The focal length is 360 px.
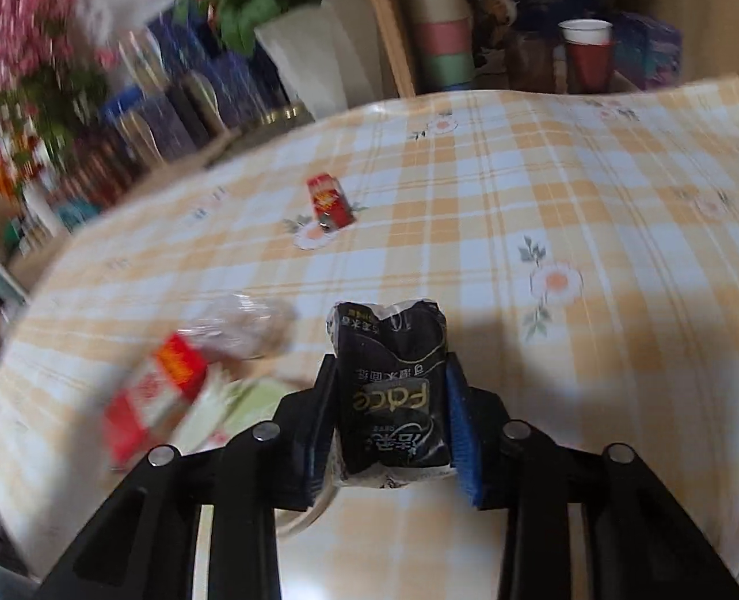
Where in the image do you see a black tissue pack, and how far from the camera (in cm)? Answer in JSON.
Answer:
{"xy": [393, 398], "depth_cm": 10.8}

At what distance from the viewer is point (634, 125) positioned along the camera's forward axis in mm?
252

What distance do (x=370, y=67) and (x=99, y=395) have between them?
1.534ft

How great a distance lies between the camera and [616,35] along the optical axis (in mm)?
338

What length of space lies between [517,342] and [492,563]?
0.107 m

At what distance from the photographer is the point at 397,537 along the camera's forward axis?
0.127 m

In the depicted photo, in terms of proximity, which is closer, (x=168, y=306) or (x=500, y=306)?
(x=500, y=306)

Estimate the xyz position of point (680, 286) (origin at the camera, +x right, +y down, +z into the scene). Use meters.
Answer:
(0.179, -0.004, 0.147)

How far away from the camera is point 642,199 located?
194 mm

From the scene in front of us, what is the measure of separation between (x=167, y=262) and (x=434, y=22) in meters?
0.396

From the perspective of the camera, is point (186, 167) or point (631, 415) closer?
point (631, 415)

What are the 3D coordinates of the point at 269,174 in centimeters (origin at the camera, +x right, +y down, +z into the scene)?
(-11.4, -14.0, 37.3)

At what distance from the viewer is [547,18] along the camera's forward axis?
40.8 cm

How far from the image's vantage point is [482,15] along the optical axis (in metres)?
0.395

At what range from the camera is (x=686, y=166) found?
0.199 meters

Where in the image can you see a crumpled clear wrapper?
(243, 327)

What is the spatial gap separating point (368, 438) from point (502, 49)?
23.32 inches

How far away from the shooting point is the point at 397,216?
0.256 meters

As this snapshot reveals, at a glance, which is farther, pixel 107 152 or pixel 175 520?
pixel 107 152
